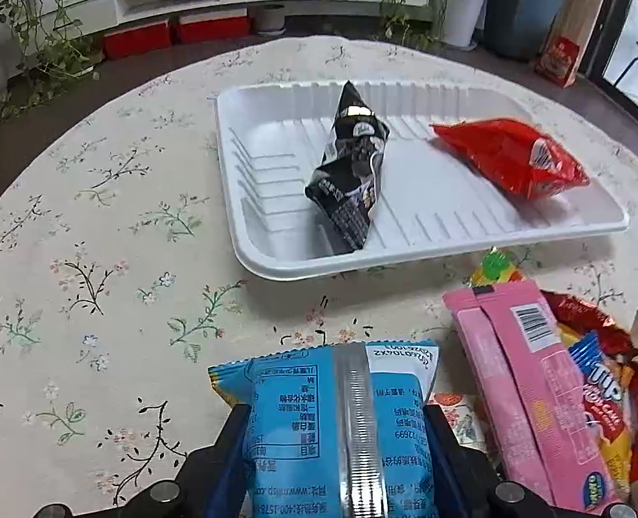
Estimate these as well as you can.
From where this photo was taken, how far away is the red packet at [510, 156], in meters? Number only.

0.28

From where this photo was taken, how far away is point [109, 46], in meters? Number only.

1.73

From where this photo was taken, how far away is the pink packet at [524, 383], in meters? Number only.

0.14

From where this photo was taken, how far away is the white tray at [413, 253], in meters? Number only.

0.21

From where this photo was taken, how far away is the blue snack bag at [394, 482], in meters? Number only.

0.08

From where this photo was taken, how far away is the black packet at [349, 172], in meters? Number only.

0.24

